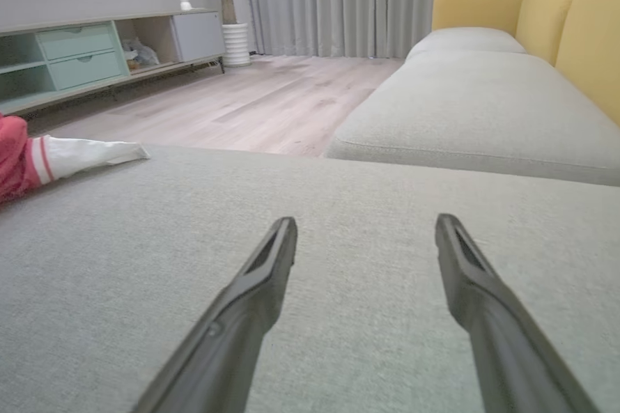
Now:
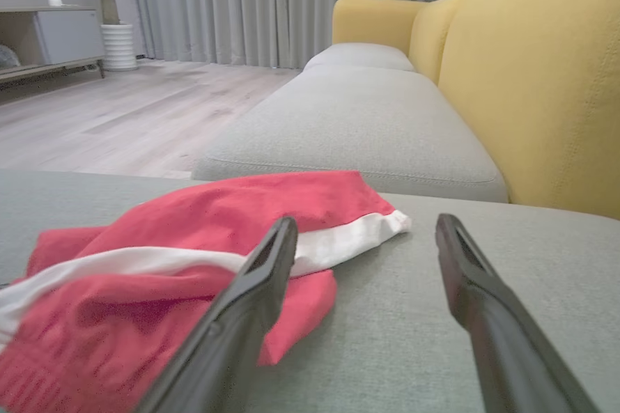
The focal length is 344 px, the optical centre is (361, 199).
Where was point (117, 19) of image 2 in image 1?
[234, 19]
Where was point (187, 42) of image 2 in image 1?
[293, 37]
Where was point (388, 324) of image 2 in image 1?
[571, 295]
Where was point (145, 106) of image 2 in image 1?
[260, 98]
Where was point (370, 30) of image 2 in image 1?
[473, 14]
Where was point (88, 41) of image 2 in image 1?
[211, 40]
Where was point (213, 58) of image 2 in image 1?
[315, 52]
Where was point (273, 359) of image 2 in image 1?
hidden
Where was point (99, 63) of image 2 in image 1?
[219, 59]
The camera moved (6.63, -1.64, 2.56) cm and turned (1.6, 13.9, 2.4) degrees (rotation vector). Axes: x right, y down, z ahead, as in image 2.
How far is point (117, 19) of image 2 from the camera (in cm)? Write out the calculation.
Match in image 1: (234, 19)
Lens distortion: too large to triangulate
Estimated depth ≈ 273.6 cm
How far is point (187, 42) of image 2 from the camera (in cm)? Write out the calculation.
Match in image 1: (293, 37)
Lens distortion: small
Without the rotation = (293, 37) rotated by (-1.6, -13.9, -2.4) degrees = (194, 40)
Shift in x = 194 - 187 = 7 px, too small to triangulate
Estimated depth ≈ 336.6 cm
